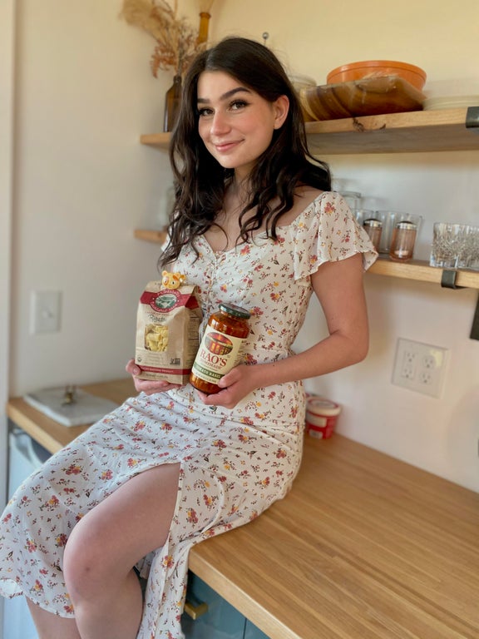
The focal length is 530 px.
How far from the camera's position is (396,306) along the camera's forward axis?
4.24 feet

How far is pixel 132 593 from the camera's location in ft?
2.82

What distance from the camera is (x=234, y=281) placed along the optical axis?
3.48 feet

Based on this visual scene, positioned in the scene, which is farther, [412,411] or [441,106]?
[412,411]

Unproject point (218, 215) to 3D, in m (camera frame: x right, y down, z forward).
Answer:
(-0.05, -0.23, 1.19)

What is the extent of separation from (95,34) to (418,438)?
1379 mm

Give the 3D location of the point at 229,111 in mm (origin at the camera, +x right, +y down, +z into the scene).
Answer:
(-21, -413, 1042)

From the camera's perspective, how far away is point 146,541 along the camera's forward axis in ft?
2.70

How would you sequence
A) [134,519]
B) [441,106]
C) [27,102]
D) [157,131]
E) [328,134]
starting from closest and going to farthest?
[134,519] → [441,106] → [328,134] → [27,102] → [157,131]

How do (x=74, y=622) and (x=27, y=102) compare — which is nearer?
(x=74, y=622)

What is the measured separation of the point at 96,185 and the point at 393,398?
1031 mm

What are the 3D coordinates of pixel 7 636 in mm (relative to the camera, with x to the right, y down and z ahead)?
(-603, 824, 1370)

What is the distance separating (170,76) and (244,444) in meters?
1.23

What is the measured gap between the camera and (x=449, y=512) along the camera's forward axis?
1.08 metres

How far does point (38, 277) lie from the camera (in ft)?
4.87

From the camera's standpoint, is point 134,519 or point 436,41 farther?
point 436,41

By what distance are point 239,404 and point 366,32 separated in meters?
0.95

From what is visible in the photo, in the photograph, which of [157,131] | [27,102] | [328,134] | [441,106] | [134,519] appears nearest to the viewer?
[134,519]

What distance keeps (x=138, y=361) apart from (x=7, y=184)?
693 mm

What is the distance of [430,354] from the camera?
1225mm

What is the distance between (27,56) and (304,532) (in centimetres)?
132

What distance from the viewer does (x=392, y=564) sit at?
0.88m

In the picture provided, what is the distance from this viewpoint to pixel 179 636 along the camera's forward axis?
83 cm
